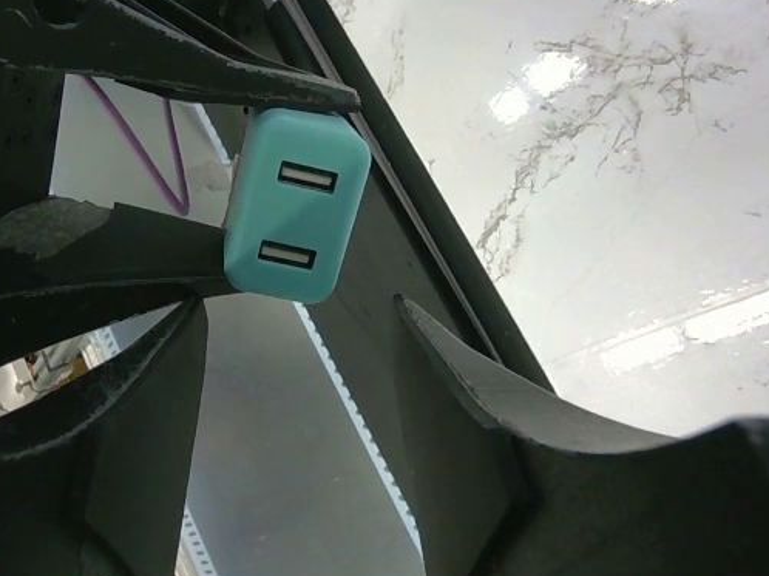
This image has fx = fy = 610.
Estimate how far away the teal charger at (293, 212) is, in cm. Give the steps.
True size ≈ 4.1 cm
Opposite edges: (276, 295), (314, 115)
Size in the image = √((314 - 276)² + (295 - 115)²) = 184 px
Distance = focal length × true size / size in the image = 610 × 4.1 / 184 = 13.6 cm
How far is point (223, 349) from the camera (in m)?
0.553
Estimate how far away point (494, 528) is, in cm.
6.7
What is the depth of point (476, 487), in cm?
7.5
